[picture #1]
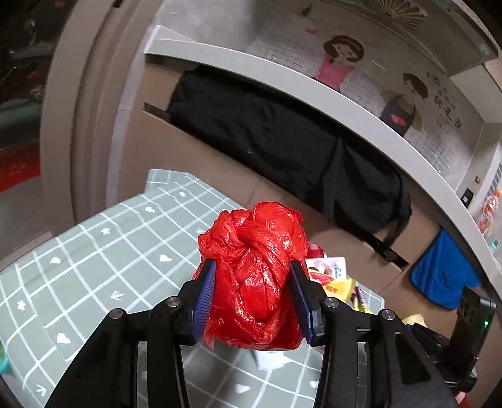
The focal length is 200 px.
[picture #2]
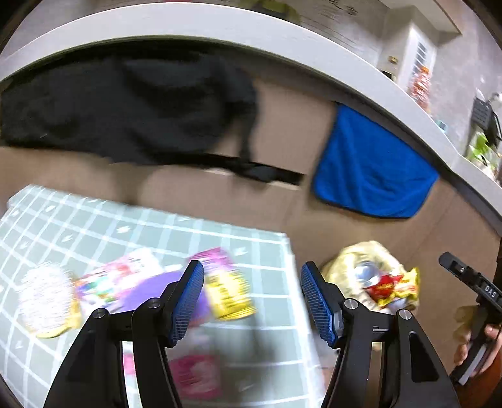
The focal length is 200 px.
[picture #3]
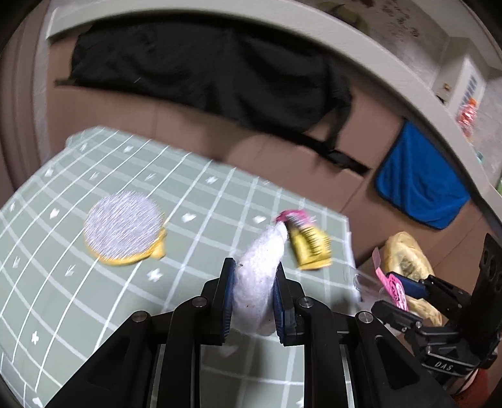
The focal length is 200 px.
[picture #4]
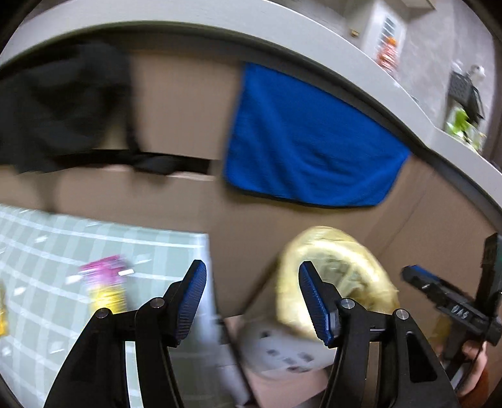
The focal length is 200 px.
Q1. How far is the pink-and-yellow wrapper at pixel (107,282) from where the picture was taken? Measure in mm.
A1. 148 mm

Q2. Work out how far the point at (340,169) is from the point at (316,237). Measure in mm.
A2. 138 mm

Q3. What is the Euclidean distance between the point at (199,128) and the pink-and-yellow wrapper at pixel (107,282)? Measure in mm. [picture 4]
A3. 198 mm

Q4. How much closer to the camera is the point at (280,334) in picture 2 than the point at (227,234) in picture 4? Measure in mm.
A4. 117 mm

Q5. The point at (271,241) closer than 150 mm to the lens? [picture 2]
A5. No

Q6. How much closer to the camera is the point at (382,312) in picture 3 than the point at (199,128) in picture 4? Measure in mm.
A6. 97 mm

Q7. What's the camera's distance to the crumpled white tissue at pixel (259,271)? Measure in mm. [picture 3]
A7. 98 mm

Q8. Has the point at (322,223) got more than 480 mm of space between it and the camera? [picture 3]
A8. No

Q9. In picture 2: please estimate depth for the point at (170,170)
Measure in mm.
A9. 289 mm

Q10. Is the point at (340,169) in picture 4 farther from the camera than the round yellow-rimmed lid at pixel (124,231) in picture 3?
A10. Yes

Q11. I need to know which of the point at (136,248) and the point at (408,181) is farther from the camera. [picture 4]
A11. The point at (408,181)

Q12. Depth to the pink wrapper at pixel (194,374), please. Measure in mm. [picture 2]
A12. 133 mm

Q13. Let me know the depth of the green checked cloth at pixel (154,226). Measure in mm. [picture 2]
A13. 292 mm

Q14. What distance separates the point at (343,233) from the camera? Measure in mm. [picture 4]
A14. 391 mm

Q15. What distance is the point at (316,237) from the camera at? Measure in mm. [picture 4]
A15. 358 mm

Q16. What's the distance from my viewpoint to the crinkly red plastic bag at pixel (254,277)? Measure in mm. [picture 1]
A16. 103 mm

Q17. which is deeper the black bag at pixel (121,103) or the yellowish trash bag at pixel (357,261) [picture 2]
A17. The yellowish trash bag

